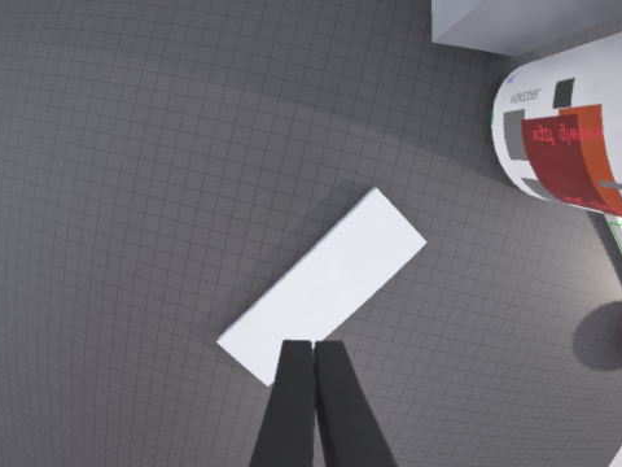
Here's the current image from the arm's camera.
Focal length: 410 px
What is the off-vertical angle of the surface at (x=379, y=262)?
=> 90 degrees
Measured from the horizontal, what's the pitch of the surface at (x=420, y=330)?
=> 0 degrees
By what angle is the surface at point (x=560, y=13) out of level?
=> 90 degrees
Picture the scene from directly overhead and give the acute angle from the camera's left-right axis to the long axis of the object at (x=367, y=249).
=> 45 degrees
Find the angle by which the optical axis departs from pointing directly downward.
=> 11 degrees
